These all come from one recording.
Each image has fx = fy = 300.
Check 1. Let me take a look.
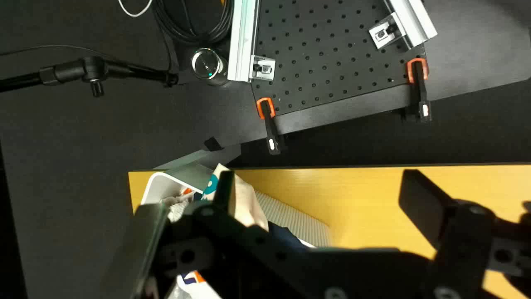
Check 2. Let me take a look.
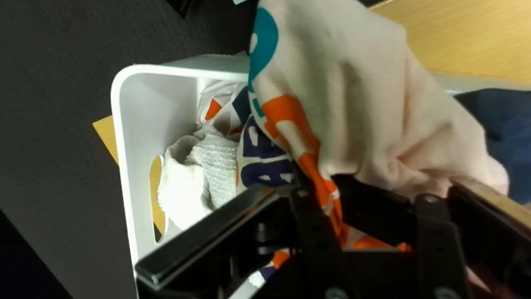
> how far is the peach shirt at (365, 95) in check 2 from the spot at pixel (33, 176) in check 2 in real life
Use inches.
73.7
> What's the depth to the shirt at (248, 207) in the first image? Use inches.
18.6
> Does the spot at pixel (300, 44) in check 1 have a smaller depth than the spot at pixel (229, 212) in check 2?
No.
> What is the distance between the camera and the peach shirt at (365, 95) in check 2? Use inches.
5.2
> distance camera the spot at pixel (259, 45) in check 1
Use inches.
23.2
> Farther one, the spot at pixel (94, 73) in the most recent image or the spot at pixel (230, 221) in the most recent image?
spot at pixel (94, 73) in the most recent image
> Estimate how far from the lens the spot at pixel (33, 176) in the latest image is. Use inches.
60.8
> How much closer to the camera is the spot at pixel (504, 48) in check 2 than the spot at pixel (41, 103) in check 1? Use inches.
58.5
